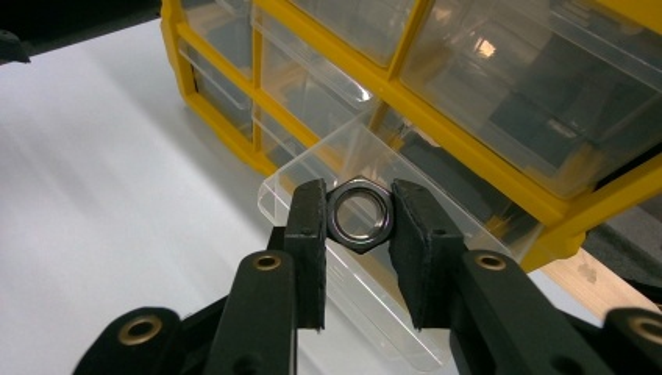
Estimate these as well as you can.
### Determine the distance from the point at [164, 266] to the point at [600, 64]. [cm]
35.6 cm

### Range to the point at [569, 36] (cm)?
13.6 cm

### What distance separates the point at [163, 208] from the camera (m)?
0.361 m

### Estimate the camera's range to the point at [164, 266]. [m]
0.330 m

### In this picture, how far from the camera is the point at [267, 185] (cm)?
17.3 cm

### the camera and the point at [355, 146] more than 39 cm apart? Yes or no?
No

